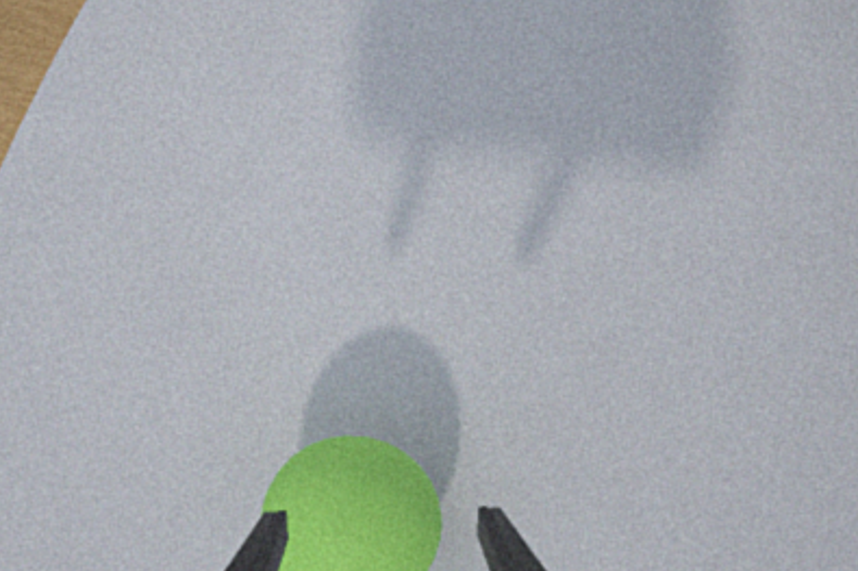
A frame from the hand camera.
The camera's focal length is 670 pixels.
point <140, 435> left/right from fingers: 8 cm to the left
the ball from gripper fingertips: 3 cm
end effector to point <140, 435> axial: 9 cm
